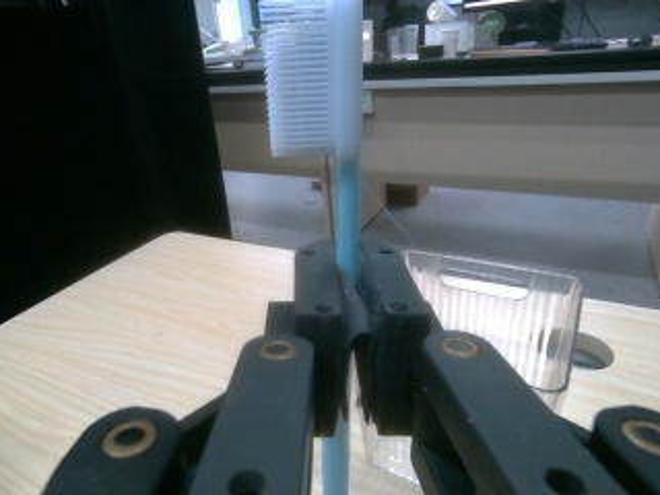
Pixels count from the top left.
> Work out how far the spot at pixel (108,114) is from the camera's viewpoint.
4.4 feet
> Work out how far the spot at pixel (562,192) is from the camera's viewpoint.
4.9 feet
> Work out how far the spot at pixel (491,209) is from the camera's viewpoint.
7.5 feet
> Work out how far the spot at pixel (559,211) is from the camera's viewpoint.
7.1 feet
> Work out how far the spot at pixel (481,359) is from the camera's viewpoint.
0.2 feet
> Work out how far the spot at pixel (382,73) is from the camera's viewpoint.
3.5 feet
> The spot at pixel (541,147) — depth?
4.8 feet
> Let me check the distance from the spot at pixel (382,73) to the spot at pixel (541,147).
2.2 feet
